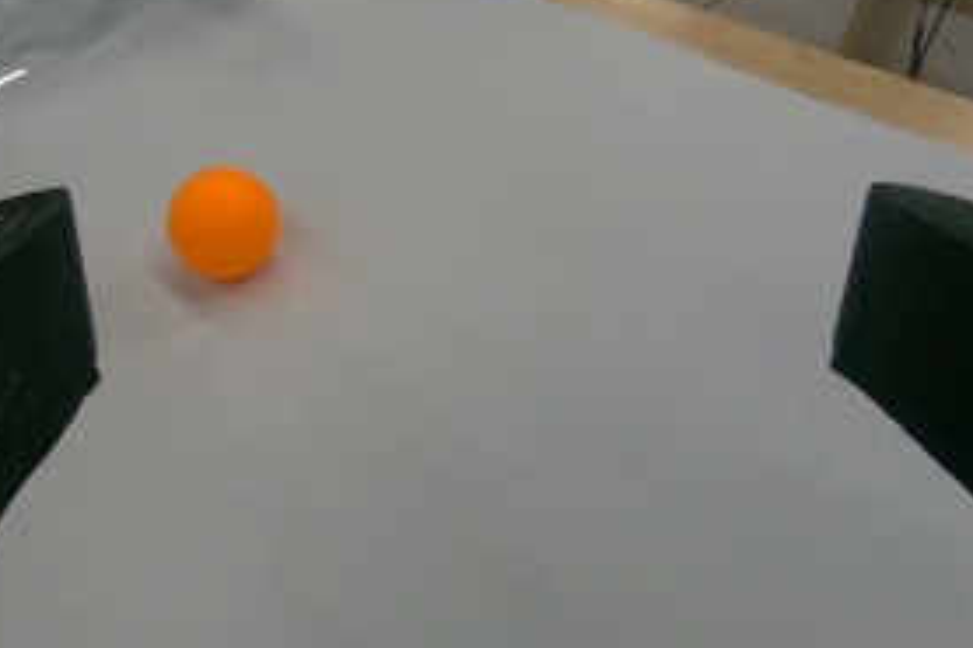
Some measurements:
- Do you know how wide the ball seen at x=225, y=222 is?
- 4.0 cm.
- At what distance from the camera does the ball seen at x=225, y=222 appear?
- 26.1 cm.
